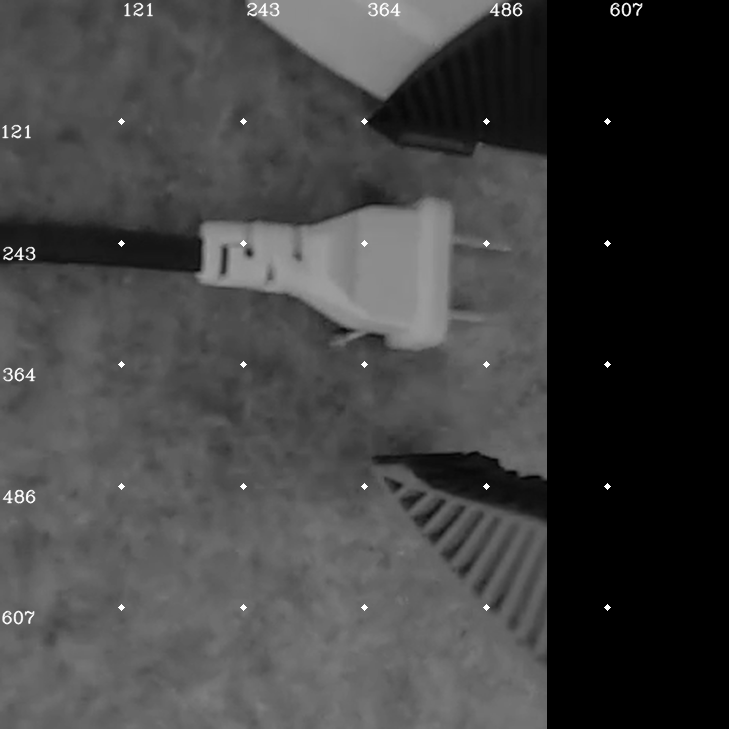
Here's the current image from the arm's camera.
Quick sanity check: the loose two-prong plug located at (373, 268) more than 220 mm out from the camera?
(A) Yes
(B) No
(B) No
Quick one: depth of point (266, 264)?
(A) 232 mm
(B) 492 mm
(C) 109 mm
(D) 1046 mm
(C) 109 mm
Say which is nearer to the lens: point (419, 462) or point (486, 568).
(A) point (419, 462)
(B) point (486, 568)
(B) point (486, 568)
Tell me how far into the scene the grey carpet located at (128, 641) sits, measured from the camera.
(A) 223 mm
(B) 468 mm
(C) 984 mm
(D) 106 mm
(D) 106 mm
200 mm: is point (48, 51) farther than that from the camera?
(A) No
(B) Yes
(A) No
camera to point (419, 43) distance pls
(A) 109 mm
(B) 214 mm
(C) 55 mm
(A) 109 mm
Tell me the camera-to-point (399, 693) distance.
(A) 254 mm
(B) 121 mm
(B) 121 mm
